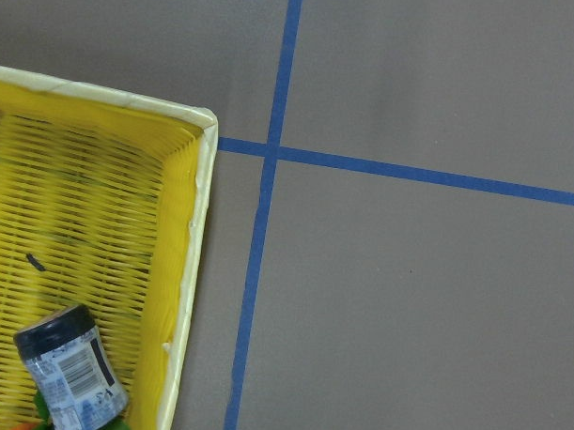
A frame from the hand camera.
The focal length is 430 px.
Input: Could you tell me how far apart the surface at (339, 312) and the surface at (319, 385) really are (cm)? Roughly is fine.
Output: About 6 cm apart.
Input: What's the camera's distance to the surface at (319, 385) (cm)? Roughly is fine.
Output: 35 cm from the camera.
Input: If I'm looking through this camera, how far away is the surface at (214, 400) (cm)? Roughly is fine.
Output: Its depth is about 34 cm.
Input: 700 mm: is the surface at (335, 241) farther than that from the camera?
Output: no
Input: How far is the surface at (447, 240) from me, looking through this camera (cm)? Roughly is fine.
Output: The depth is 35 cm.
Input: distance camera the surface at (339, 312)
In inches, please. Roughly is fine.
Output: Close to 14 in.
